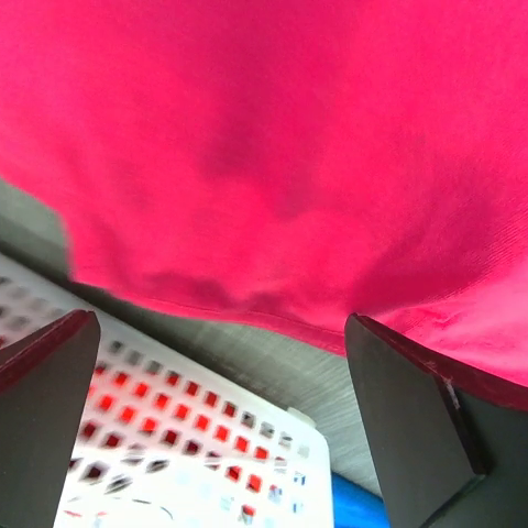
Give the horizontal offset in the image from the fingertips to the pink-red cloth at pixel column 287, row 165.
Options: left: 2.0 cm | right: 2.0 cm
right: 2.0 cm

How far does the white basket at pixel column 177, row 444 sit to either side of the jaws in cm?
left: 2.0 cm

What's the camera depth reading for the white basket at pixel column 177, row 444?
Options: 18.3 cm | 56.3 cm | 32.1 cm | 98.6 cm
18.3 cm

Could you estimate how far the pink-red cloth at pixel column 287, row 165 is from the camera?
Options: 12.9 cm | 8.2 cm
12.9 cm

